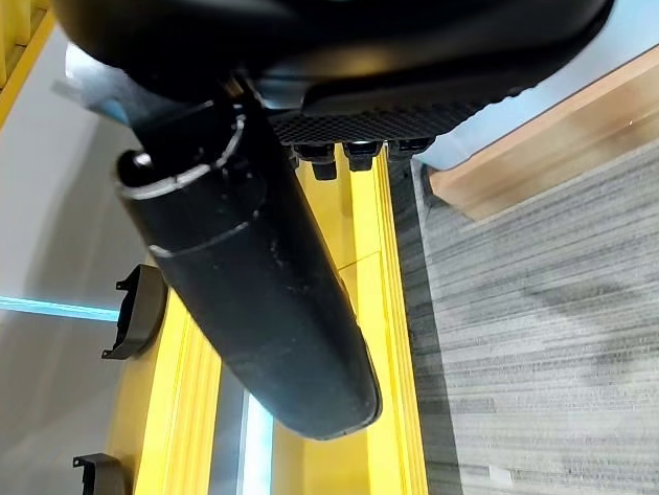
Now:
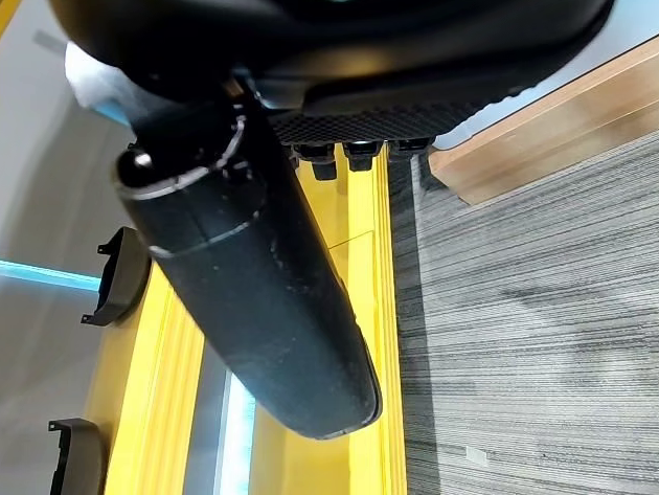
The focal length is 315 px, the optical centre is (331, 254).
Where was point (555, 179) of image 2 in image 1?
[558, 191]
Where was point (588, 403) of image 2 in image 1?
[610, 416]
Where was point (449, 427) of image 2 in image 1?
[470, 446]
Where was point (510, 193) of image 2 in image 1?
[514, 207]
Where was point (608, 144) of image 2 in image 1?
[607, 156]
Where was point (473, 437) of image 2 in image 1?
[495, 456]
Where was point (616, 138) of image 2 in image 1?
[615, 150]
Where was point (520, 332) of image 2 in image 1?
[535, 345]
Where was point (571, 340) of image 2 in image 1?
[588, 352]
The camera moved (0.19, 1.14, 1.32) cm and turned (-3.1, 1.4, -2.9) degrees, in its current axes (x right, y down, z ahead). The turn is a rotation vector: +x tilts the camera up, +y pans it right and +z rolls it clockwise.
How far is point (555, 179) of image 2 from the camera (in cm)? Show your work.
In image 1: (558, 191)
Lens distortion: small
Without the rotation = (558, 191) rotated by (3.1, -1.4, 2.9) degrees = (552, 186)
Shift in y = 186 - 179 = 7 px, too small to triangulate
Estimated depth ≈ 66.4 cm
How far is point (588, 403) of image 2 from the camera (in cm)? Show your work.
In image 1: (610, 416)
Lens distortion: small
Without the rotation = (610, 416) rotated by (3.1, -1.4, 2.9) degrees = (582, 405)
Shift in x = 582 - 588 = -6 px, too small to triangulate
Estimated depth ≈ 53.3 cm
